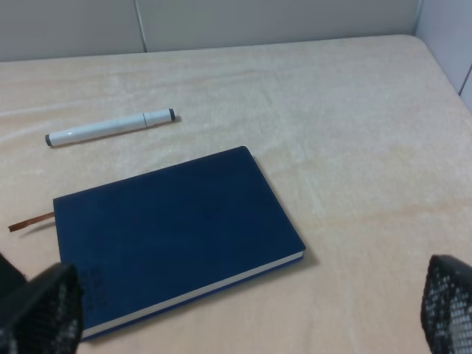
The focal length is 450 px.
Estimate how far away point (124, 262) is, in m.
0.400
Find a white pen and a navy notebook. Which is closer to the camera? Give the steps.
White pen: at (141, 121), depth ≈ 53.1 cm
Navy notebook: at (158, 240), depth ≈ 41.5 cm
Comparison: 41.5 < 53.1
Closer: navy notebook
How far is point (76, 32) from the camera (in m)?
0.613
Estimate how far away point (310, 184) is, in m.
0.478
